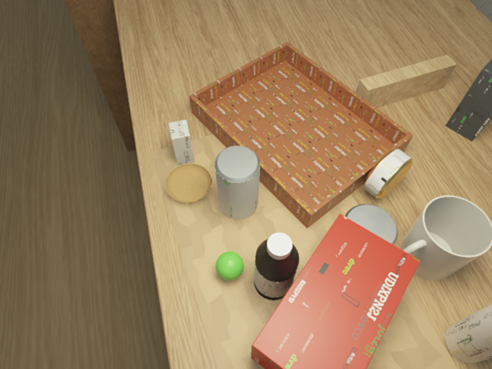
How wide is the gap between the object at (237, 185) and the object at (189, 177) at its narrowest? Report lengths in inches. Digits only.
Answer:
0.8
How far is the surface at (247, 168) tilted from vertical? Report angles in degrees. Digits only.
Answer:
90
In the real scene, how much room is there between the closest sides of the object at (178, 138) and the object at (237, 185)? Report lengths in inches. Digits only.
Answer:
3.4
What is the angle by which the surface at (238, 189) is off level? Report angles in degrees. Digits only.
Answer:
90
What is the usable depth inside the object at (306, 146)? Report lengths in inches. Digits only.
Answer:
1.6
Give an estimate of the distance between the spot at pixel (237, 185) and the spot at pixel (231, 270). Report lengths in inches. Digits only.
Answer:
4.8
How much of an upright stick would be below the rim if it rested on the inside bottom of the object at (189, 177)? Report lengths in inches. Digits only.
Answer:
0.4
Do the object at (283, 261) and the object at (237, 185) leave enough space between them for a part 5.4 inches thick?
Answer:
No
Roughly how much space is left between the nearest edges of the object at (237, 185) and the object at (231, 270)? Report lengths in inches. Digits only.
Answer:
2.6
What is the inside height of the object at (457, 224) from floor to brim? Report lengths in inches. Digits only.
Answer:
4.0
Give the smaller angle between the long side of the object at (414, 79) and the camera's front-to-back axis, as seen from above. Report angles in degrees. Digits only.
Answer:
69
